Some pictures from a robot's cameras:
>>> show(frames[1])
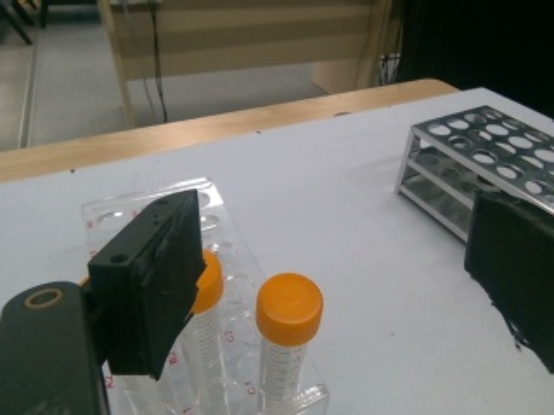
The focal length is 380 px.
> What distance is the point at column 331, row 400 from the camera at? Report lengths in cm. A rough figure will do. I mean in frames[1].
Approximately 21 cm.
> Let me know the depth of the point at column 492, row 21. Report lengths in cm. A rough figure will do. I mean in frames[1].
Approximately 111 cm.
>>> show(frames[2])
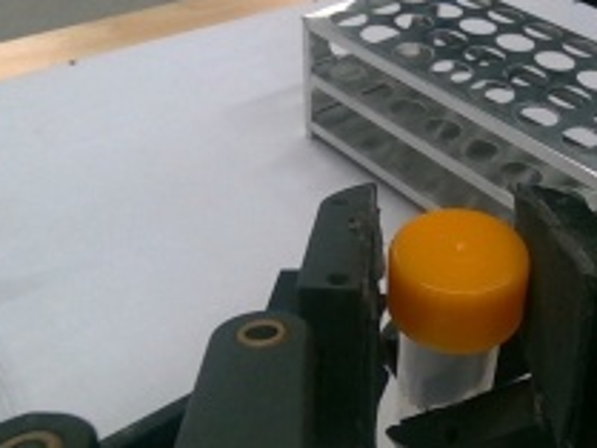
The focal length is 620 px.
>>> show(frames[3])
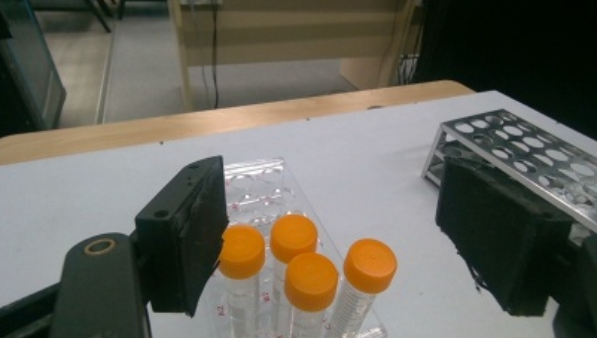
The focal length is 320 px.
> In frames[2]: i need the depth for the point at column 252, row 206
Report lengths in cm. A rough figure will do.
Approximately 32 cm.
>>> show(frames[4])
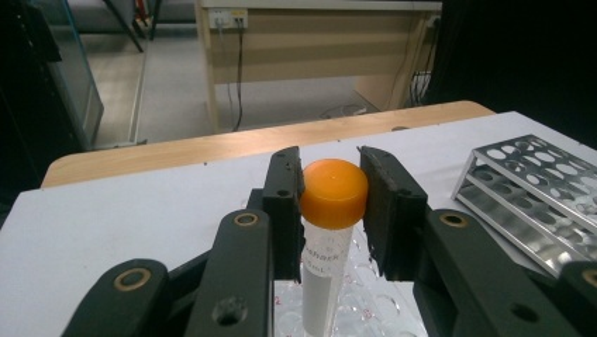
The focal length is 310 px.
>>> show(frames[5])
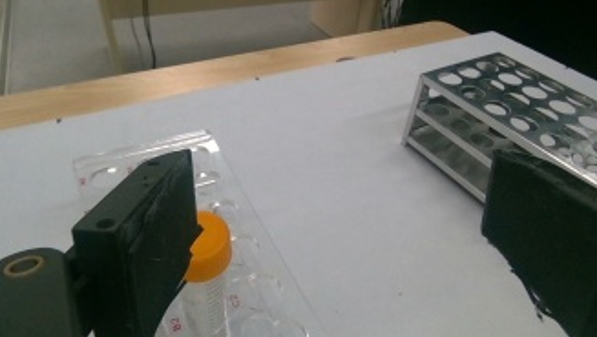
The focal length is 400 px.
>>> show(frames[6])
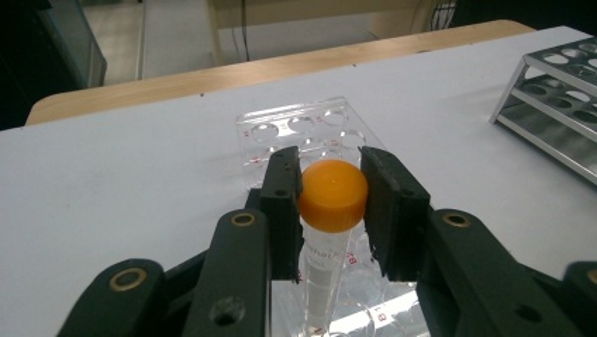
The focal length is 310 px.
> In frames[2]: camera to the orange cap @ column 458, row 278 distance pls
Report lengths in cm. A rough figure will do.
Approximately 9 cm.
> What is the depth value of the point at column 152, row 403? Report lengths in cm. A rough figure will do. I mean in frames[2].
Approximately 23 cm.
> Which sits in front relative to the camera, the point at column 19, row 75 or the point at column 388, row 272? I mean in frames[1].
The point at column 388, row 272.
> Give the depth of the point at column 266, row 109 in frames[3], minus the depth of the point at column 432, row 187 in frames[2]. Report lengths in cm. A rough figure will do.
23 cm.
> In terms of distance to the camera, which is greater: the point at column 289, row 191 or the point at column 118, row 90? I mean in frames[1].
The point at column 118, row 90.
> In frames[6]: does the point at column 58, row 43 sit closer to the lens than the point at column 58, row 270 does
No.
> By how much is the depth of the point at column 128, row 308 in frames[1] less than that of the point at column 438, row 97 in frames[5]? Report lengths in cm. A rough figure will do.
27 cm.
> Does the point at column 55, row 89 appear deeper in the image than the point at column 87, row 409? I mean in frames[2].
Yes.
